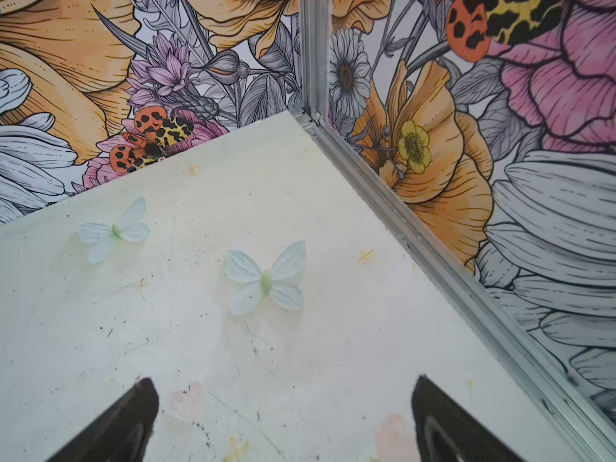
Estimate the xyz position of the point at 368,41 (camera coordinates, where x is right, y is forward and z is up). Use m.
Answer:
(0.077, 0.359, 0.232)

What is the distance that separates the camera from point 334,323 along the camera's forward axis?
0.275 m

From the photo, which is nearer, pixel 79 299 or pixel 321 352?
pixel 321 352

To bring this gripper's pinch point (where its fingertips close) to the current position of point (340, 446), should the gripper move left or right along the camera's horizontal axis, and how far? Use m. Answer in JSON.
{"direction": "right", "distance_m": 0.038}

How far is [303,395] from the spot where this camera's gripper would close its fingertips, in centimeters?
17.4

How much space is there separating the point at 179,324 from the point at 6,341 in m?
0.213

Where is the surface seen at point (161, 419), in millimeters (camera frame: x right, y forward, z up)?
(-140, 228, -169)

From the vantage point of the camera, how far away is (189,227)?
0.348m

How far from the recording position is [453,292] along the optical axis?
11.95 inches

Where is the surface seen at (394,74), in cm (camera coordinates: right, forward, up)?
(10.5, 34.0, 18.0)

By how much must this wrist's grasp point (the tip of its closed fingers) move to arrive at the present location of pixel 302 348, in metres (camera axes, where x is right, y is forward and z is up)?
(0.004, 0.170, -0.059)

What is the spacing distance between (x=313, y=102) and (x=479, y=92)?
30.4 centimetres

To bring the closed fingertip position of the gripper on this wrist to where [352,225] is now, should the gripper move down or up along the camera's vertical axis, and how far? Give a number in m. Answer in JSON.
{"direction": "up", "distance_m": 0.060}

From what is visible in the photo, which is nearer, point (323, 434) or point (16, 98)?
point (323, 434)

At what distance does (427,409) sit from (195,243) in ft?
1.040

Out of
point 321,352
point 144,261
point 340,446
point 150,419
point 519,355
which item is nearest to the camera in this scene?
point 150,419

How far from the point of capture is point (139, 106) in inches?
15.10

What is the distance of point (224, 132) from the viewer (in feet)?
1.594

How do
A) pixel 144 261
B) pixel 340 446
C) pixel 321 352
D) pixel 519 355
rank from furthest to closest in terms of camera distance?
pixel 144 261
pixel 519 355
pixel 321 352
pixel 340 446

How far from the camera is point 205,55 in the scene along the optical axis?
0.385 metres

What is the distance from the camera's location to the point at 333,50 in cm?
43.1

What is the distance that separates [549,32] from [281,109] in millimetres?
385

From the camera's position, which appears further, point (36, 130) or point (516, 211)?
point (36, 130)

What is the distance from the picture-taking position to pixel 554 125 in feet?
0.741

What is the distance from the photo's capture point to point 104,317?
0.280m

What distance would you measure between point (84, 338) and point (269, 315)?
215 mm

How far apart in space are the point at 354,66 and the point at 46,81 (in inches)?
16.42
